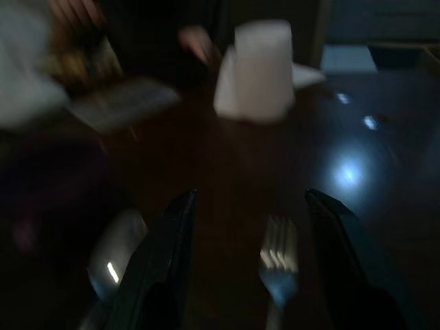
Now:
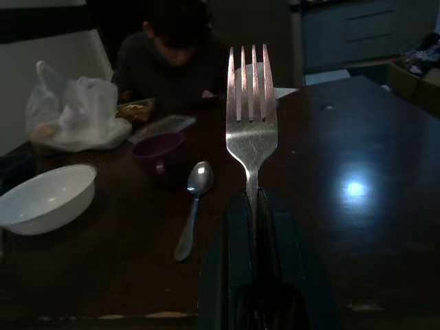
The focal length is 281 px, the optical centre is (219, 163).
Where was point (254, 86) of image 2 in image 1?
moved
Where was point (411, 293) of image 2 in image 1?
out of view
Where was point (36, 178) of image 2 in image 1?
out of view
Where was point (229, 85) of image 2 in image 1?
moved
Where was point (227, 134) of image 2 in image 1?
moved
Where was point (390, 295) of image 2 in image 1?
out of view
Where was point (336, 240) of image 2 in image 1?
out of view
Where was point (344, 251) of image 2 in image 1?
out of view
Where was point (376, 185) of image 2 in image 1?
out of view
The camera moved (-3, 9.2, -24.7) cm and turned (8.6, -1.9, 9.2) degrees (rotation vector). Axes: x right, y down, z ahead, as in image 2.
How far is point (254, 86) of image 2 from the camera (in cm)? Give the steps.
Same point in image 1: it moved, so can't triangulate
Depth by eye ≈ 13.3 cm
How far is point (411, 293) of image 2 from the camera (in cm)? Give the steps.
Same point in image 1: out of view, so can't triangulate
Depth by eye ≈ 22.9 cm
